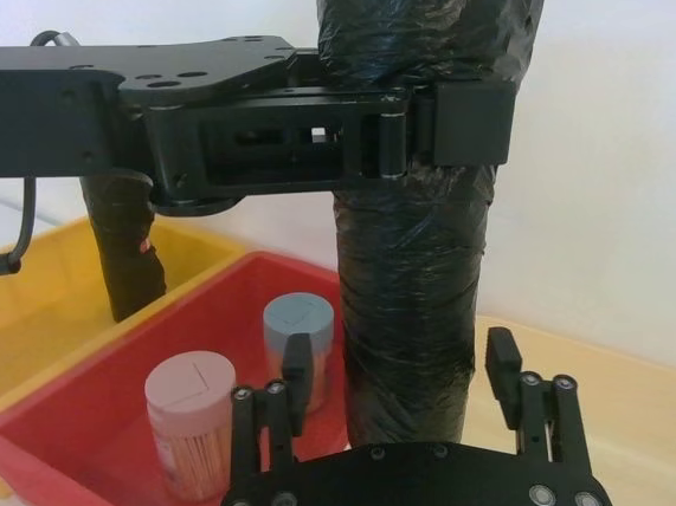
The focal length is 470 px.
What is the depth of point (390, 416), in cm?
14.9
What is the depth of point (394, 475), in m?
0.106
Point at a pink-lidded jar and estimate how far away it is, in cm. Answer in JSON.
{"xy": [190, 387], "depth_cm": 26.4}
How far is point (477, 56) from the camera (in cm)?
10.3
